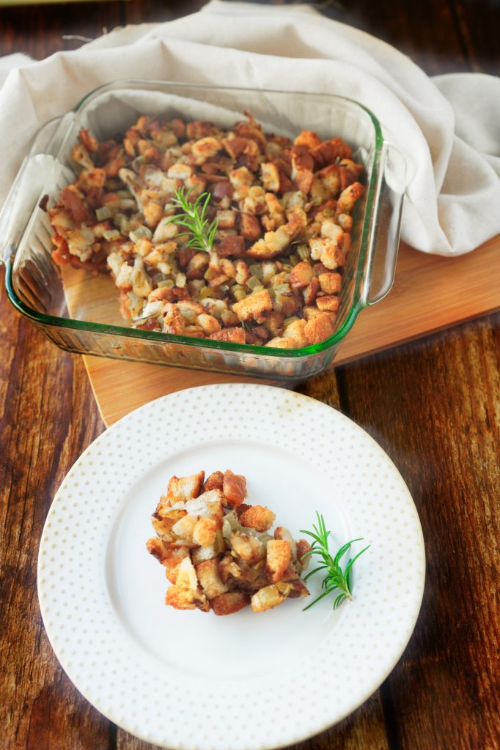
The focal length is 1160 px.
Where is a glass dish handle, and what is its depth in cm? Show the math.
Location: (385, 225)
Opposite edges: (373, 304), (394, 148)
Size in the image = √((394 − 373)² + (304 − 148)²) = 157 px
True size ≈ 10.5 cm
Distance from the camera = focal length × true size / size in the image = 1160 × 10.5 / 157 = 77.6 cm
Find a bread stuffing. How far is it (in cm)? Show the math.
Location: (243, 214)
Opposite edges: (51, 206), (347, 251)
Size in the image = √((347 − 51)² + (251 − 206)²) = 299 px
True size ≈ 20.3 cm
Distance from the camera = focal length × true size / size in the image = 1160 × 20.3 / 299 = 78.8 cm
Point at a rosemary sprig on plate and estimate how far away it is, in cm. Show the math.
Location: (331, 564)
Opposite edges: (317, 511), (340, 603)
Size in the image = √((340 − 317)² + (603 − 511)²) = 95 px
True size ≈ 5.5 cm
Distance from the camera = focal length × true size / size in the image = 1160 × 5.5 / 95 = 67.2 cm
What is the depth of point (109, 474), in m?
0.712
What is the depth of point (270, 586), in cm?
65.9
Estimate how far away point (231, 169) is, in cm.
80.8
